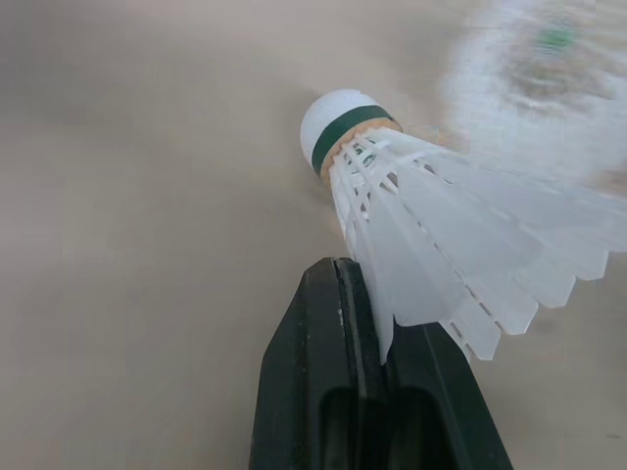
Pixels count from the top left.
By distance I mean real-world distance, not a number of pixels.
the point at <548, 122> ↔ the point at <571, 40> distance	4.5 cm
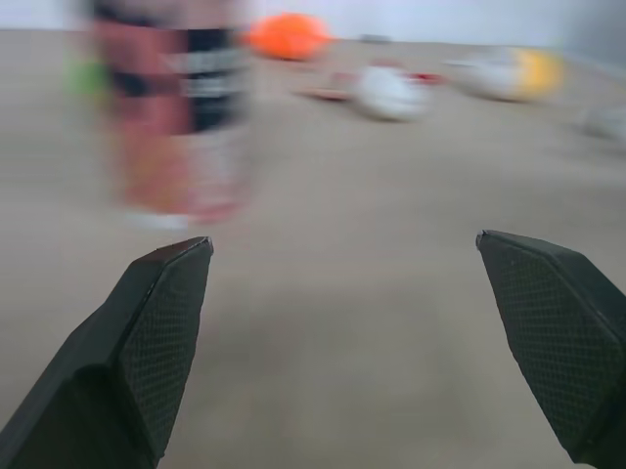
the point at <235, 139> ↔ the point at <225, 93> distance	2.6 cm
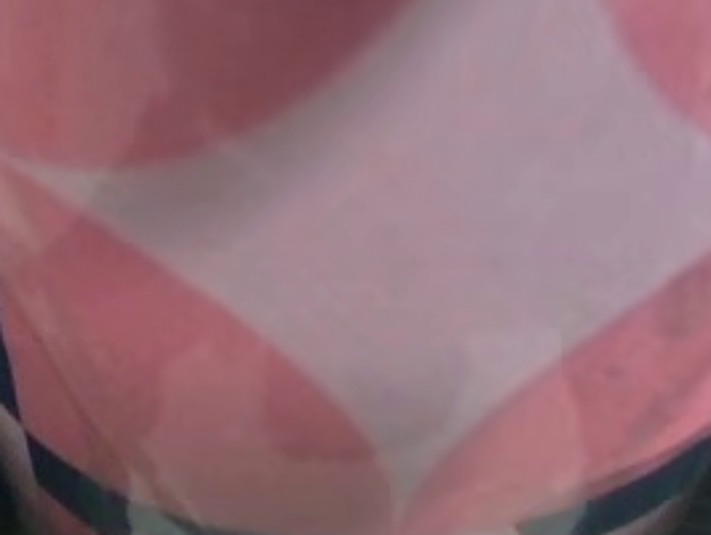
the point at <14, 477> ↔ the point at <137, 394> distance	1.7 cm
